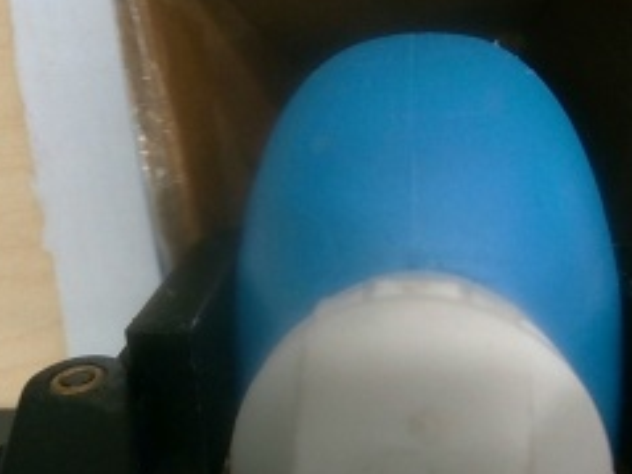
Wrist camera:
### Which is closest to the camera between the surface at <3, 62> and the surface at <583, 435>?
The surface at <583, 435>.

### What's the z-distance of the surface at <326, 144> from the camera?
0.08 metres.

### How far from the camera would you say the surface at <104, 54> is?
0.27 metres.

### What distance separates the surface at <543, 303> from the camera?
0.07 metres.

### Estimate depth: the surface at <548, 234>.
0.07 metres.

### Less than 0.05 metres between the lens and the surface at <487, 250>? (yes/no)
No.

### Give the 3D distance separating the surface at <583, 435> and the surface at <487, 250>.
0.02 metres.

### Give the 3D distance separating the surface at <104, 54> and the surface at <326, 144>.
0.23 metres.

